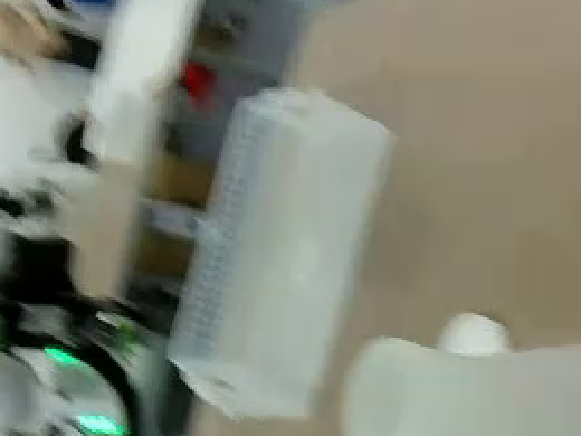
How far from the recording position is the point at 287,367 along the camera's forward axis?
0.680m

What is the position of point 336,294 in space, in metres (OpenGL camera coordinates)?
(0.040, -0.065, -0.694)

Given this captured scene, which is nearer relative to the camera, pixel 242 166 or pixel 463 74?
pixel 463 74

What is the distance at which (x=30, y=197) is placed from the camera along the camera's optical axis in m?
0.617

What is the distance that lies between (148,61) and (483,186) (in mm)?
1448

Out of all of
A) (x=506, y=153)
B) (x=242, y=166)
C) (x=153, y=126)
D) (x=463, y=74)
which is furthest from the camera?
(x=153, y=126)

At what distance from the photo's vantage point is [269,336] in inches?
26.36

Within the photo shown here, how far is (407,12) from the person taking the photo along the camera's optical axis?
74.0cm

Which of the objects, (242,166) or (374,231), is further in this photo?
(242,166)

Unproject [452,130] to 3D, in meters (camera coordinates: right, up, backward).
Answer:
(0.124, 0.069, -0.613)

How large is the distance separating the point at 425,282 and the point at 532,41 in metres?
0.194

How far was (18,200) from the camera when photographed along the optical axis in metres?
0.614

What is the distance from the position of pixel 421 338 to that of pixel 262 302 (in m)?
0.305

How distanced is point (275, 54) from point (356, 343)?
3219 mm

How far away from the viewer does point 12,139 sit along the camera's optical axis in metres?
4.232

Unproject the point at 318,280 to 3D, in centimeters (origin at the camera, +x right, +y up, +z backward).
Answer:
(2.4, -5.3, -68.3)

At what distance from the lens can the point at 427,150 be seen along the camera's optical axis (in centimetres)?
63.6

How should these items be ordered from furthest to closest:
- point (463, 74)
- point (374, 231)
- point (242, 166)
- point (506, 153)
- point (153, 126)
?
point (153, 126), point (242, 166), point (374, 231), point (463, 74), point (506, 153)

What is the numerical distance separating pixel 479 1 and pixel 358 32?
216mm

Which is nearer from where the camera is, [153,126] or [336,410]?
[336,410]

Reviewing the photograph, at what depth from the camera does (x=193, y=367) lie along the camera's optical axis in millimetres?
814

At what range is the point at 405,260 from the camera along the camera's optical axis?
2.042ft

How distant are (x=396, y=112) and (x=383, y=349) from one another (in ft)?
1.387
